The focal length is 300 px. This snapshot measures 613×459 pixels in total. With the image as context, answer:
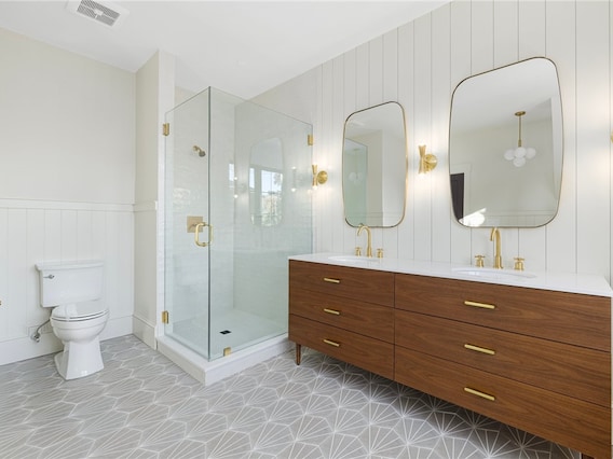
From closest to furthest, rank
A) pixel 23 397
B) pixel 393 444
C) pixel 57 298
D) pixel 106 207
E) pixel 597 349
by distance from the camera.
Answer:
pixel 597 349 < pixel 393 444 < pixel 23 397 < pixel 57 298 < pixel 106 207

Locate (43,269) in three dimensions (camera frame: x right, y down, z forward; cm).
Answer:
(-197, 30, 231)

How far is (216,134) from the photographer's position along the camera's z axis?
2.30 meters

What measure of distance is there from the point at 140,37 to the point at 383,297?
267 cm

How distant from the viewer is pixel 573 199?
5.13 ft

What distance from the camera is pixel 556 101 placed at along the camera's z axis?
1600mm

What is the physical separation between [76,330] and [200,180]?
1.32m

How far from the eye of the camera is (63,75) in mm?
2560

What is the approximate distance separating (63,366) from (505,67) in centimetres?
346

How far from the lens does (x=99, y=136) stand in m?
2.75

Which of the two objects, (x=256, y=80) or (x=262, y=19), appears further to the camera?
(x=256, y=80)

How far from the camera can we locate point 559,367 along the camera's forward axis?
3.92ft

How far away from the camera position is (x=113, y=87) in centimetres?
283

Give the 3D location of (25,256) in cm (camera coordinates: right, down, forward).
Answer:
(-218, 21, 239)

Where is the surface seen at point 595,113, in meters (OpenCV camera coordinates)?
(1.45, -0.58, 1.50)

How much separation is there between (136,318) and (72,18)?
2440mm

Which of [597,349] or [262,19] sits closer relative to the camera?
[597,349]

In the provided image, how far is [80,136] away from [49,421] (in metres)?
2.17

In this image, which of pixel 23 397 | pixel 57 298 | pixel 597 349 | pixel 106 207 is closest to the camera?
pixel 597 349

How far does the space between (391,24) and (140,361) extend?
3120 mm

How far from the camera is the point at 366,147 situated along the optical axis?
241 cm

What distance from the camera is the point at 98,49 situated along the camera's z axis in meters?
2.56

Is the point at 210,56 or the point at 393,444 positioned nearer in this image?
the point at 393,444
